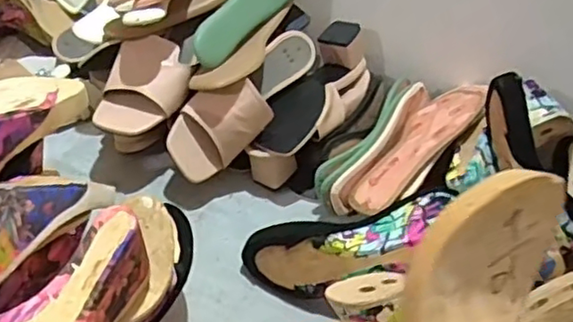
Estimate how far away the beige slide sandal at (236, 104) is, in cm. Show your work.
Endpoints: (176, 165), (307, 35)
Real size ≈ 22.9 cm
Apparent size = √((307 − 176)² + (165 − 35)²) = 185 px
Focal length ≈ 620 px
Distance from the camera = focal length × real size ÷ apparent size = 620 × 22.9 ÷ 185 = 76.7 cm
